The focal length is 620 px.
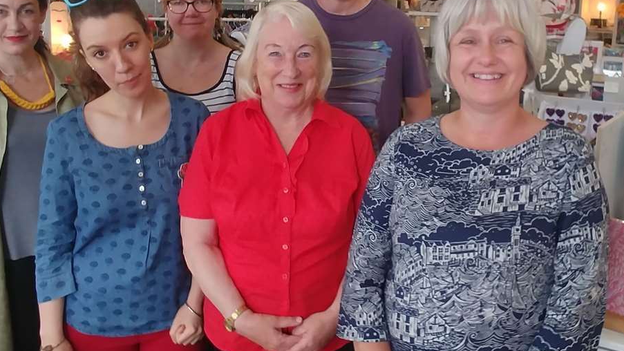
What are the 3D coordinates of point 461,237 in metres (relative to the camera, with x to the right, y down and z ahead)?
(0.28, 0.11, 1.13)

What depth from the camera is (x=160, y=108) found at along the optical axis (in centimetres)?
163

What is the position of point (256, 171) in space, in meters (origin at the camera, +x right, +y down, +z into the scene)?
(-0.12, -0.01, 1.42)

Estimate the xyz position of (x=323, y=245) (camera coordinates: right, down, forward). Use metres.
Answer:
(0.03, 0.15, 1.44)

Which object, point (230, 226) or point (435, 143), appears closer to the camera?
point (435, 143)

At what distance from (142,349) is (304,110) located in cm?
74

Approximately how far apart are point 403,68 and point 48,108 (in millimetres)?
1029

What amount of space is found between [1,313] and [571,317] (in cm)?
151

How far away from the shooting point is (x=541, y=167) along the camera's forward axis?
3.57 ft

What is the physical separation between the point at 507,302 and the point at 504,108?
1.17ft

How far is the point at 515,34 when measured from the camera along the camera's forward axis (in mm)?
1095

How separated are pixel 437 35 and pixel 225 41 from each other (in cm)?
123

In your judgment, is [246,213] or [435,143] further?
[246,213]

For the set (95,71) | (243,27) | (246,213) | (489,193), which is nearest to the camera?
(489,193)

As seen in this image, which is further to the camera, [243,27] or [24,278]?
[243,27]

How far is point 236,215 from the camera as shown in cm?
144

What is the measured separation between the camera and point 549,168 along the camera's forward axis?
1085mm

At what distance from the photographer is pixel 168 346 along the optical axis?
1.66 m

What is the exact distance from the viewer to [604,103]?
72.7 inches

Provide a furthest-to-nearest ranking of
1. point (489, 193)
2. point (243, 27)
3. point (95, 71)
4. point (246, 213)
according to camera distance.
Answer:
point (243, 27) → point (95, 71) → point (246, 213) → point (489, 193)

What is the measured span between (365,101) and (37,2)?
97 cm

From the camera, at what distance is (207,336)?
1.64m

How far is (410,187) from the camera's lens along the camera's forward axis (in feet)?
3.86
